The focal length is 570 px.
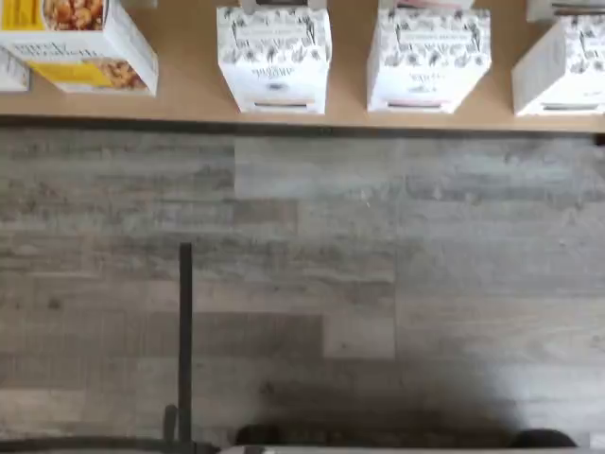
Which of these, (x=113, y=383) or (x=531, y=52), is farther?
(x=113, y=383)

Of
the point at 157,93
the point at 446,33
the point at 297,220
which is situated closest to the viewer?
the point at 446,33

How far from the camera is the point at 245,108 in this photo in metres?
0.78

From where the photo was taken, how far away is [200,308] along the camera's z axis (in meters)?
0.86

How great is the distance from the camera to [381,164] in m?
0.87

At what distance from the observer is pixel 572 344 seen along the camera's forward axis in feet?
2.75

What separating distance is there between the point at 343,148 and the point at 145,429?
20.19 inches

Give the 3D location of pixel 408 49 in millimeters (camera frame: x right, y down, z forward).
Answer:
(107, -204, 624)

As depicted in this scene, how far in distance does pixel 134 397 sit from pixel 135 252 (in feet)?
0.71

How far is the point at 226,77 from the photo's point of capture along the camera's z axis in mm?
663

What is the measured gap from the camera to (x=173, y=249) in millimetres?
867

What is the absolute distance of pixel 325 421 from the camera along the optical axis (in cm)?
83.8

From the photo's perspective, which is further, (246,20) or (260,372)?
(260,372)

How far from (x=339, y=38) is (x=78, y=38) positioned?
35.6 centimetres

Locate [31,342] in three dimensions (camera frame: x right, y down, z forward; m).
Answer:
(-0.418, 0.158, 0.861)

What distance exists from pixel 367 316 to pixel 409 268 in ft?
0.32

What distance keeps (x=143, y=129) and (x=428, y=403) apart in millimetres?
596

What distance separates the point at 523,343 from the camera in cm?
84.1

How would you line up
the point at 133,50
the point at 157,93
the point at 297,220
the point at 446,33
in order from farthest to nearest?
the point at 297,220 → the point at 157,93 → the point at 133,50 → the point at 446,33

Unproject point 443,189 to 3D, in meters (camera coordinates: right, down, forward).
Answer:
(0.202, -0.073, 0.865)

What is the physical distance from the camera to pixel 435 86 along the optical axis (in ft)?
2.24

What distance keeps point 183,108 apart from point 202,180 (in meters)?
0.12
